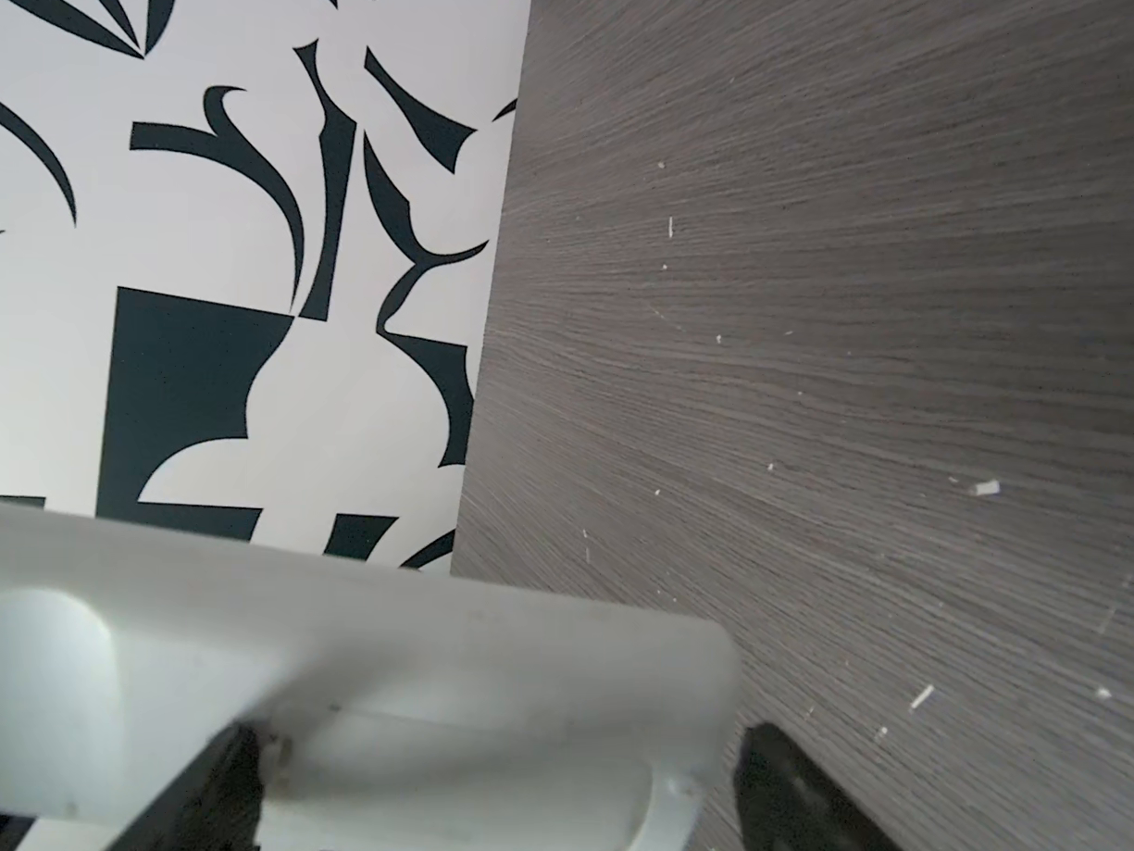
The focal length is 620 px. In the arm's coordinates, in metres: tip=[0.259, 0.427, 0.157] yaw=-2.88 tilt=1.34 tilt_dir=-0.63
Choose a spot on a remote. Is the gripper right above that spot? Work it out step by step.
Remote: pixel (327, 655)
Where the gripper would land: (495, 753)
Offset right in the image ≈ -0.001 m
Offset up in the image ≈ 0.013 m
Image right, in the arm's axes = (cos(yaw), sin(yaw)) = (cos(-2.88), sin(-2.88)) = (-0.966, -0.259)
Image up, in the arm's axes = (-sin(yaw), cos(yaw)) = (0.259, -0.966)
Move = offset right · image right + offset up · image up = -0.001 · (-0.966, -0.259) + 0.013 · (0.259, -0.966) = (0.004, -0.012) m
Target = tip + move = (0.259, 0.427) + (0.004, -0.012) = (0.263, 0.415) m
Distance to move = √(0.004² + (-0.012)²) = 0.013 m
Lined up (within 0.02 m)? 0.013 < 0.02, so yes
